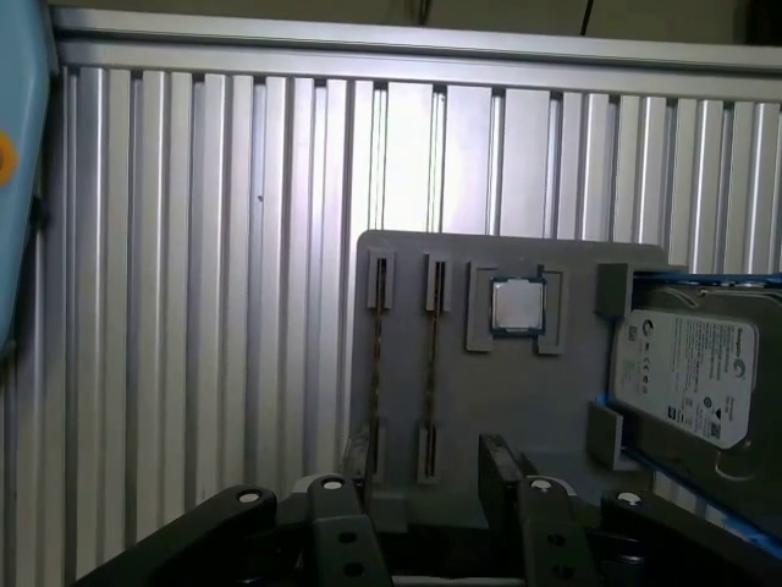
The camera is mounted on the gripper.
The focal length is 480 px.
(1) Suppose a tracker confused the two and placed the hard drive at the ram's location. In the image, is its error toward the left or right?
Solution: Left.
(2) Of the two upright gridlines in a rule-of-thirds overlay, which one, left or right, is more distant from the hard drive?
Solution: Left.
